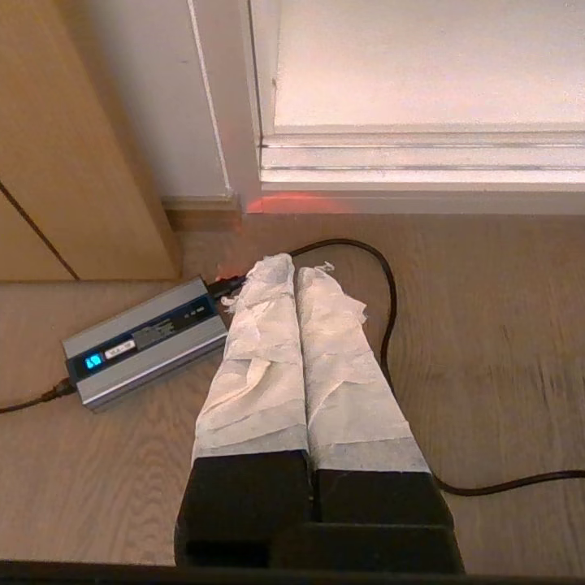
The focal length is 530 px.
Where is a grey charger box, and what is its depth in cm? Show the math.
Location: (171, 330)
Edges: (72, 380), (216, 311)
Apparent size = √((216 − 72)² + (380 − 311)²) = 160 px
True size ≈ 22.3 cm
Depth = focal length × true size ÷ apparent size = 530 × 22.3 ÷ 160 = 73.9 cm
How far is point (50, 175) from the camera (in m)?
0.597
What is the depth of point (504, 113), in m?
0.818
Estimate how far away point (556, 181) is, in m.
0.772
